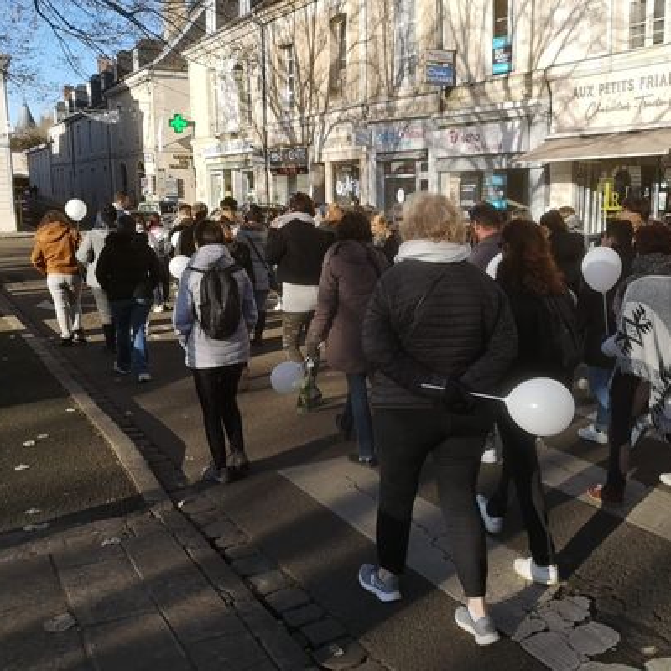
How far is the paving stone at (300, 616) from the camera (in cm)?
364.9
